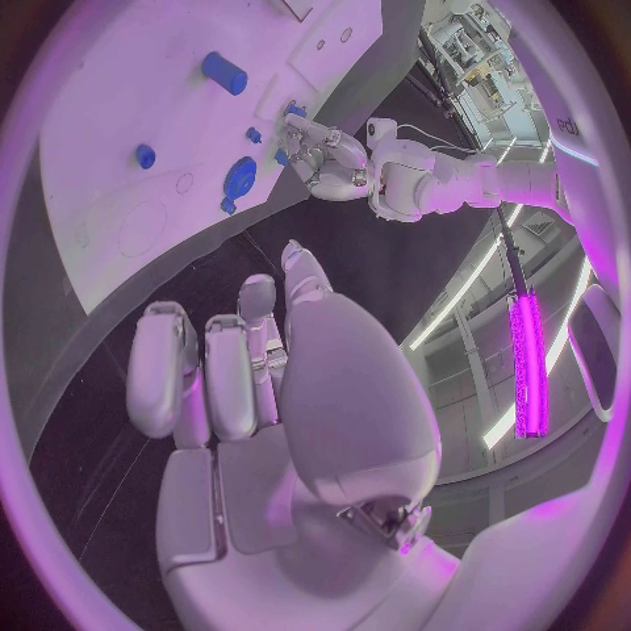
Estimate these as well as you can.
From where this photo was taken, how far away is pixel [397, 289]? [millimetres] 1125 mm
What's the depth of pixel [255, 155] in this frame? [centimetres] 23 cm
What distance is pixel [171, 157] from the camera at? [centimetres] 11 cm
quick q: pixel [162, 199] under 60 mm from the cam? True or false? false
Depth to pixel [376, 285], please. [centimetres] 112 cm
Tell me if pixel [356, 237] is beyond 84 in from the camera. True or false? false
